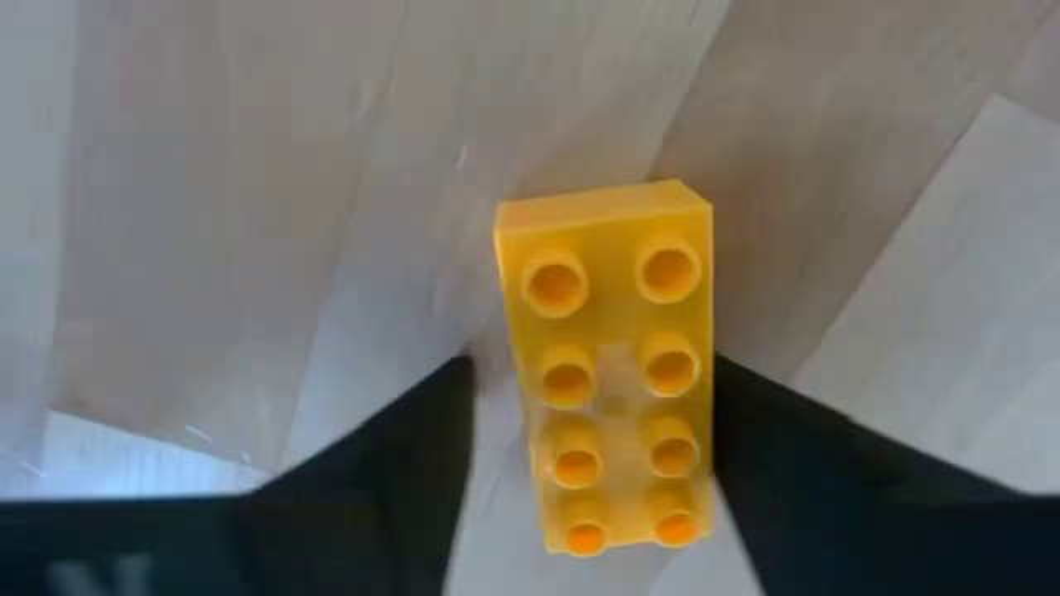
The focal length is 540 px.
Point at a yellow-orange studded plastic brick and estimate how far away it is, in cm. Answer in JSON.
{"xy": [616, 365], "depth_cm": 8.4}
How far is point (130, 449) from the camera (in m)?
0.110
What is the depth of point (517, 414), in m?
0.110
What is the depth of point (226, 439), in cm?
11.0
